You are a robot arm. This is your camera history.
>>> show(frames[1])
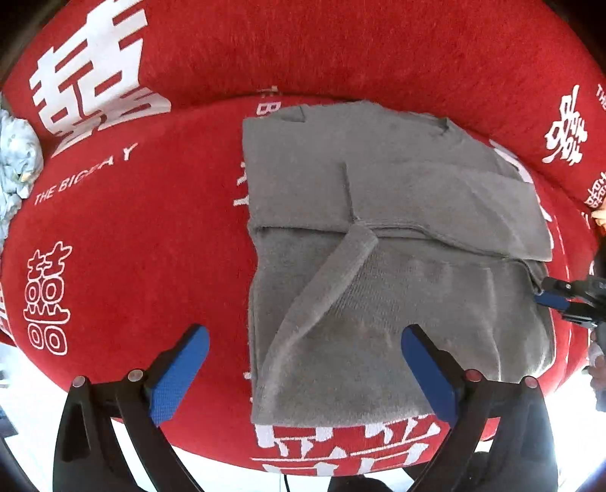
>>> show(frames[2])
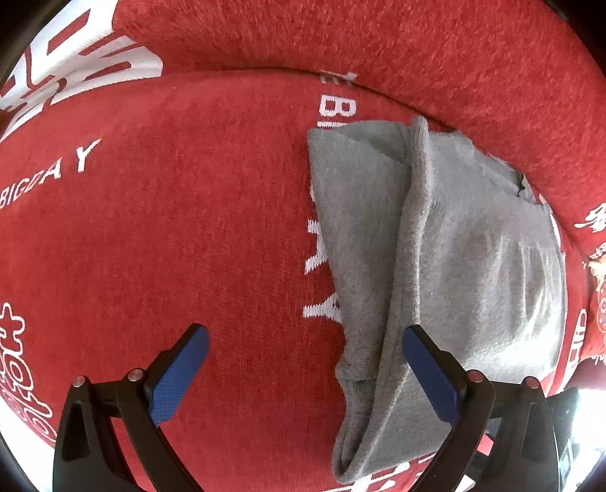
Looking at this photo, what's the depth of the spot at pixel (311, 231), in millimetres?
148
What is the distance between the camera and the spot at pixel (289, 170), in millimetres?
152
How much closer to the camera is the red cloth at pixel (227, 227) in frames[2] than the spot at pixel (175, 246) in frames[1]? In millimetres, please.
55
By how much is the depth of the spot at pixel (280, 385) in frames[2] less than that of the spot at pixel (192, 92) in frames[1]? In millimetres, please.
144
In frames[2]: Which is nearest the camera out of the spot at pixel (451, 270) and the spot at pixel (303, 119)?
spot at pixel (451, 270)
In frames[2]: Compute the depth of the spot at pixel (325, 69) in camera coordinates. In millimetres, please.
162
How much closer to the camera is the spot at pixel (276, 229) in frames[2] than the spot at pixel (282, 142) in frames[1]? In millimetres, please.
85
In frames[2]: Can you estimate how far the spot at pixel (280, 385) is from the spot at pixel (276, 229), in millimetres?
99
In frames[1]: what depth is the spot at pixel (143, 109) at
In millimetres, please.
266
